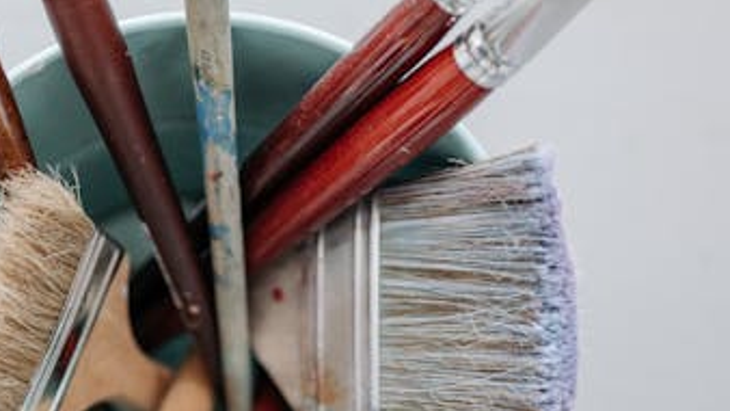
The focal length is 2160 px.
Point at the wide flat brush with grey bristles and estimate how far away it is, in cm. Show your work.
Location: (430, 310)
Edge pixels: (258, 353), (573, 275)
Span in pixels = √((573 − 258)² + (353 − 275)²) = 325 px
True span ≈ 6.2 cm
Depth = focal length × true span ÷ span in pixels = 2160 × 6.2 ÷ 325 = 41.2 cm
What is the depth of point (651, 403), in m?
0.522
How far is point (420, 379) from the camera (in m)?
0.414
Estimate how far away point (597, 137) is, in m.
0.523
